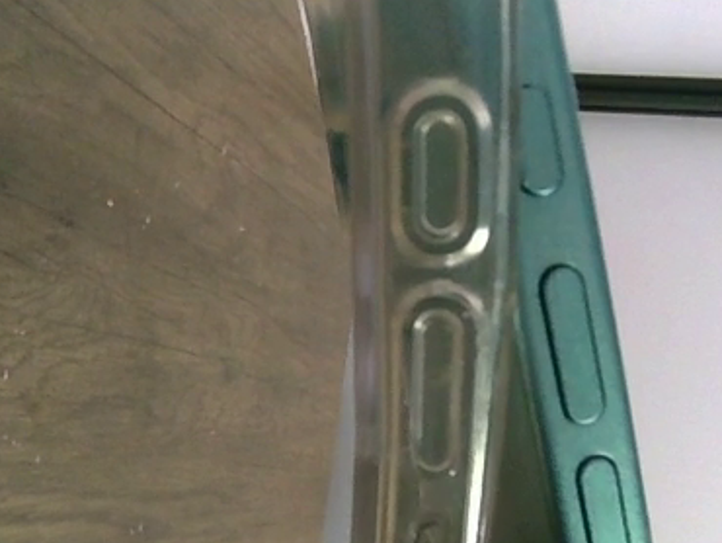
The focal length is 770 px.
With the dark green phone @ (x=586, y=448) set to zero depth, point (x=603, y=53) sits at 660 mm.
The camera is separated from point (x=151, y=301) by 410 mm.
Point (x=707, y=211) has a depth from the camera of 736 mm.
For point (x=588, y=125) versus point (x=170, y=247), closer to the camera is point (x=170, y=247).
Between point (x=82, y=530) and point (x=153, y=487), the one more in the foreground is point (x=82, y=530).
